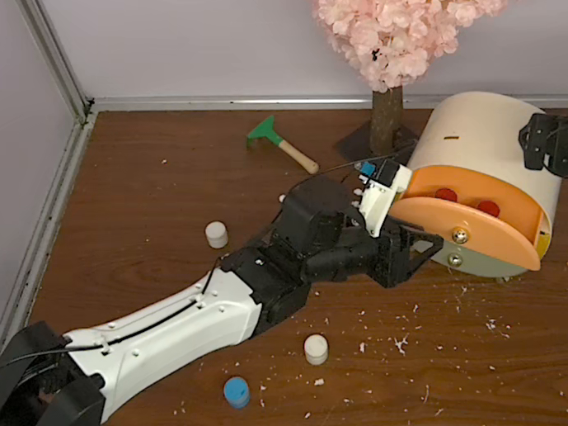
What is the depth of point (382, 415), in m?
0.844
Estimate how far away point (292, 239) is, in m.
0.620
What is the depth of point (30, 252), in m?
1.075
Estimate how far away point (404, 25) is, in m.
0.748
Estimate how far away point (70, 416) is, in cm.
42.0
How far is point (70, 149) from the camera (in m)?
1.234
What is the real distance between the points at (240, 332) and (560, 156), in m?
0.399
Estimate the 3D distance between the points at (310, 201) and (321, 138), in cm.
54.2
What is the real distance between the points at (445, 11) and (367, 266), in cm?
31.5
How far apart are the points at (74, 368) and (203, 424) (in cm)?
44.4
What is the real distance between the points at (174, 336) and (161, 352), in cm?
1.7
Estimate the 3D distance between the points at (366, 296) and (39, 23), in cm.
75.9
